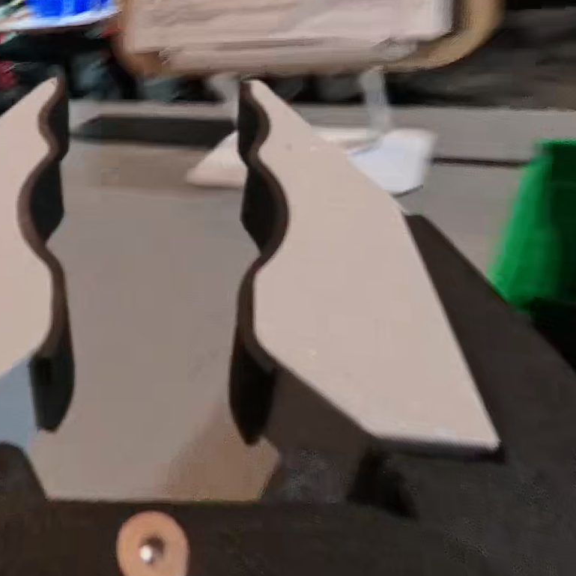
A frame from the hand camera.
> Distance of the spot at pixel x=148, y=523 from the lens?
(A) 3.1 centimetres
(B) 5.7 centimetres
B
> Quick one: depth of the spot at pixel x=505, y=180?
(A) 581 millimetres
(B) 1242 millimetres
A
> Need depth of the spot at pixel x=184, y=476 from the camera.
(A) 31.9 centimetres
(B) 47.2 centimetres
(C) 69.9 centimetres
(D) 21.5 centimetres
A
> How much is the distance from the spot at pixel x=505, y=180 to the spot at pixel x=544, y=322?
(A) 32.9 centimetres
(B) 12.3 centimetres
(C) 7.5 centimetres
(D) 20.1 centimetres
A
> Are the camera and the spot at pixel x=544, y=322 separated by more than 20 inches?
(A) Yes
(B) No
B
